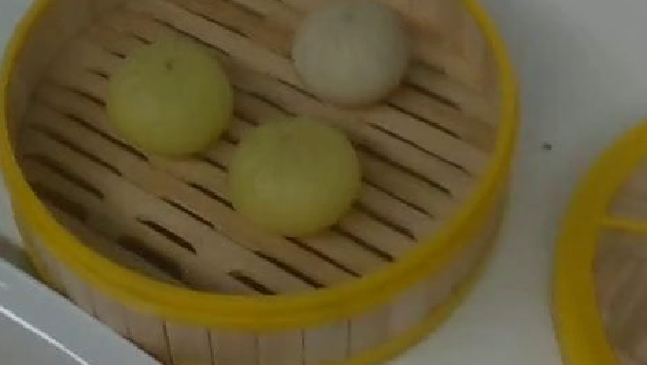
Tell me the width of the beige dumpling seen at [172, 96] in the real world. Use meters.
I'd say 0.053 m.
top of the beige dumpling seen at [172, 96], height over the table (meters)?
Its top is 0.060 m up.
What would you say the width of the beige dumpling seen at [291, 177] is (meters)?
Probably around 0.054 m.
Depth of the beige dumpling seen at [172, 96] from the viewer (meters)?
Looks like 0.534 m.
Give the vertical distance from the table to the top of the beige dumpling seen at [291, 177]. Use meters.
It reaches 0.061 m.
